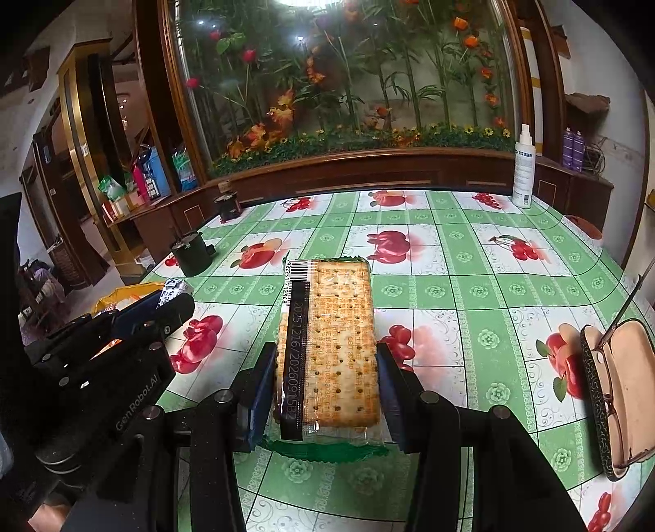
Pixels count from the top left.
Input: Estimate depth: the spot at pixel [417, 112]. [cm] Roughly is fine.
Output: 95 cm
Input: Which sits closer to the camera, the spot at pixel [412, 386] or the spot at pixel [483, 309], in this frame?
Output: The spot at pixel [412, 386]
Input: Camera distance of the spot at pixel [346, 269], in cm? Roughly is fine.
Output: 14 cm
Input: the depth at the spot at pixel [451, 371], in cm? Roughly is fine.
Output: 18 cm
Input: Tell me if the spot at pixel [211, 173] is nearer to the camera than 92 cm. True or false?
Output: False
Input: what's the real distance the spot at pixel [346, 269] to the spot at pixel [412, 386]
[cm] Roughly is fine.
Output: 7 cm
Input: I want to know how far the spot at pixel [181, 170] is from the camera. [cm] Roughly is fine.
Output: 125 cm
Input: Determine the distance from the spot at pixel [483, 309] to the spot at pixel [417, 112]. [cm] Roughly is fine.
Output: 116 cm
